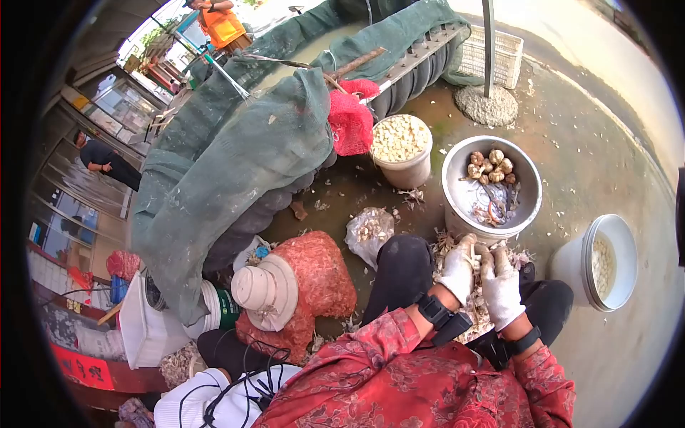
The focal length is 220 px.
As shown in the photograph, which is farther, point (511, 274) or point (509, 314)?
point (511, 274)

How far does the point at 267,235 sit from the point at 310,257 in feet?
1.557

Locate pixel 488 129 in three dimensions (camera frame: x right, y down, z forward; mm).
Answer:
(778, -530, 1089)

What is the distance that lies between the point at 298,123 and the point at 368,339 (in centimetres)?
51.5

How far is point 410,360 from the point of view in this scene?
0.283 metres

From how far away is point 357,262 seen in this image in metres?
0.996

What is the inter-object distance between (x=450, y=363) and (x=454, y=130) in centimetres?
122.2

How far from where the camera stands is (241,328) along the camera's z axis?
0.778m

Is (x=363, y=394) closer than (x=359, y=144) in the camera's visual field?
Yes

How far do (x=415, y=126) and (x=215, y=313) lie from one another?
1178 millimetres

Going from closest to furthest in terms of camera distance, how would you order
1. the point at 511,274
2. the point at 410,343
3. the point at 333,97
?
1. the point at 511,274
2. the point at 410,343
3. the point at 333,97

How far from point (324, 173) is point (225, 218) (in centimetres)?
74.7

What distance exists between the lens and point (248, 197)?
0.592 m

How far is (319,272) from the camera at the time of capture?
80.0cm

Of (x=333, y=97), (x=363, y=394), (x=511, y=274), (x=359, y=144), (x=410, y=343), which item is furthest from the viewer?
(x=359, y=144)

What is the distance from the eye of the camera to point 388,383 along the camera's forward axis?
8.31 inches

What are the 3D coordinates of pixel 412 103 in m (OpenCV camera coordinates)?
(0.350, -0.758, 1.289)

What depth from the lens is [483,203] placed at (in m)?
0.638

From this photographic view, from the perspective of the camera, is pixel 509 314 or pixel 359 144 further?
pixel 359 144

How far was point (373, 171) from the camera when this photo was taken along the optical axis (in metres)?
1.161

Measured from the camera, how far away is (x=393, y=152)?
849mm

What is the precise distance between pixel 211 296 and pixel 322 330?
0.541m

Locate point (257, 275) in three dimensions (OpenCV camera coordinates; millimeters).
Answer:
(-355, 200, 688)
